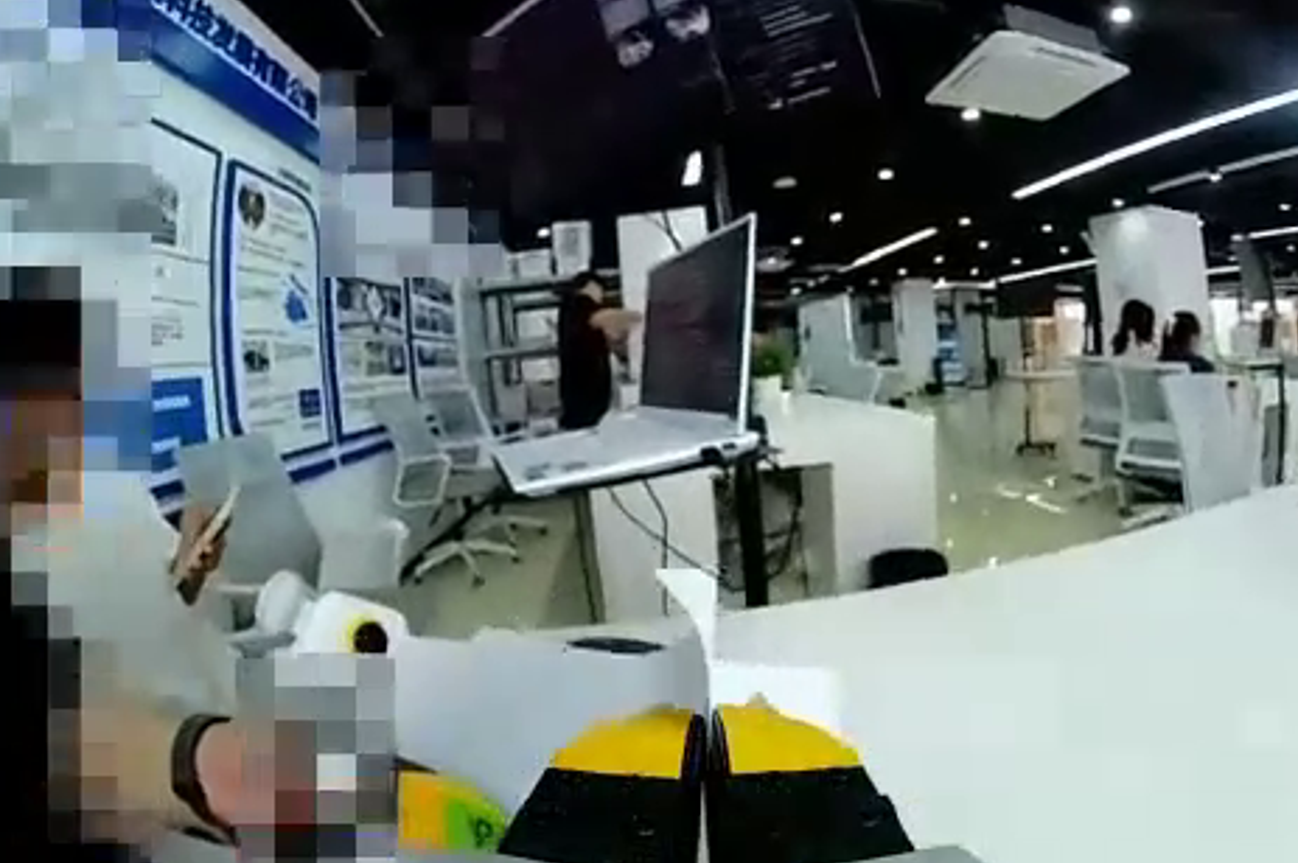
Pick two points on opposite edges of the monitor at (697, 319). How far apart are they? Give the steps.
True size: about 21.6 cm
Endpoints: (692, 410), (702, 242)
Size in the image = sqrt((702 - 692)^2 + (410 - 242)^2) = 168 px
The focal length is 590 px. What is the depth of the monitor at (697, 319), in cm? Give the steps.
Depth = focal length * true size / size in the image = 590 * 21.6 / 168 = 75.9 cm
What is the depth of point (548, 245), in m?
4.700
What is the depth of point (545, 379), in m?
5.017
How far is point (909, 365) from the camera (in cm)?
495.6
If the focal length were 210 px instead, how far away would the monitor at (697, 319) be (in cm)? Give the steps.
Depth = focal length * true size / size in the image = 210 * 21.6 / 168 = 27.0 cm
